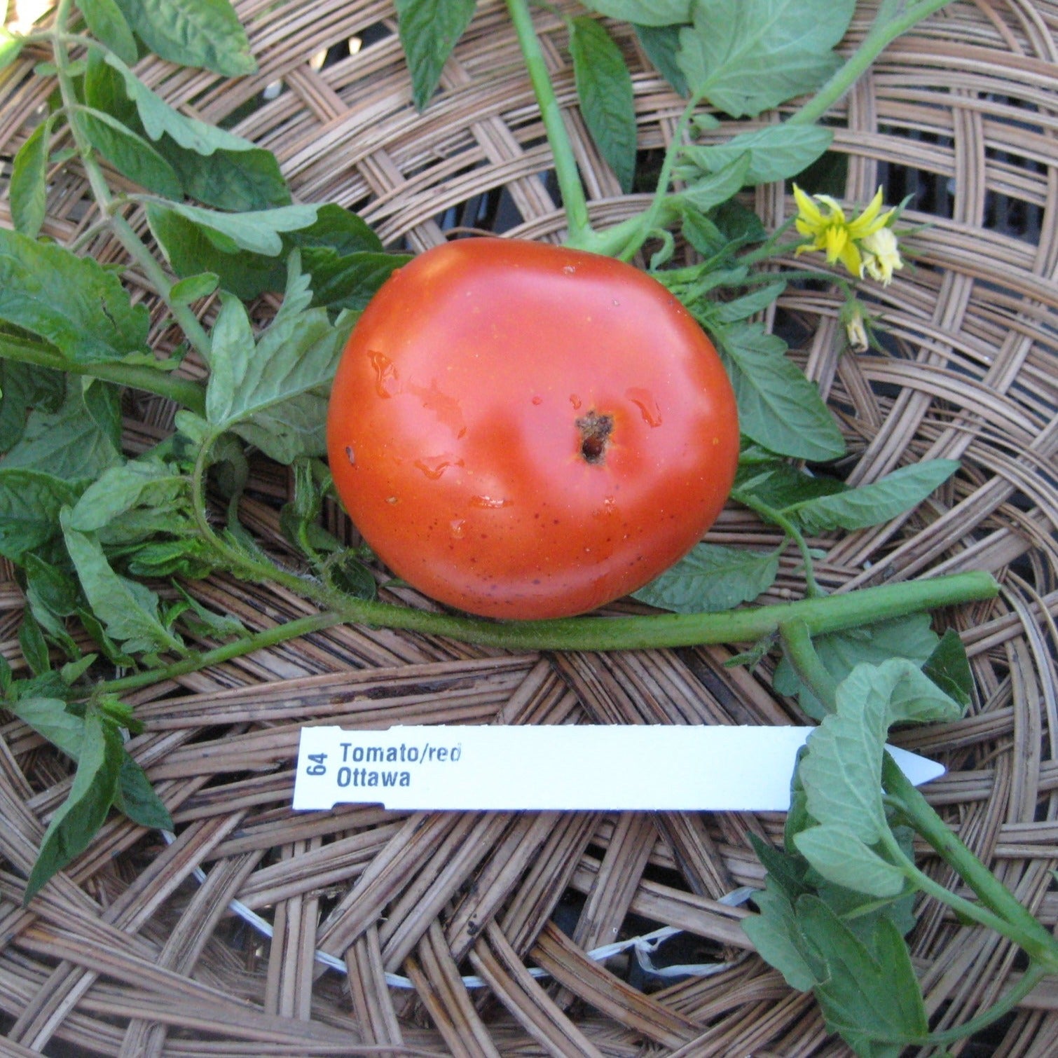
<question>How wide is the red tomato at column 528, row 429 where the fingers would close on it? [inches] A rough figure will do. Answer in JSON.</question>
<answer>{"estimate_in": 3}</answer>
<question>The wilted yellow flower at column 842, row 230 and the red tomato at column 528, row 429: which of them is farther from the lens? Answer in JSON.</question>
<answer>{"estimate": "wilted yellow flower"}</answer>
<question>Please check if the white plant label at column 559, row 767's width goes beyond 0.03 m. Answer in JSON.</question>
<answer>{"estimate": false}</answer>
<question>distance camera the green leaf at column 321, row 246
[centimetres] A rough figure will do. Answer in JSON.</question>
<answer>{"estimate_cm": 31}</answer>
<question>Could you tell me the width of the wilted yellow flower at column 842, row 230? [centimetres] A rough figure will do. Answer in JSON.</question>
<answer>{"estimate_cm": 2}</answer>
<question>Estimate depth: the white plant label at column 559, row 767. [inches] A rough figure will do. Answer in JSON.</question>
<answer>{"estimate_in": 12}</answer>
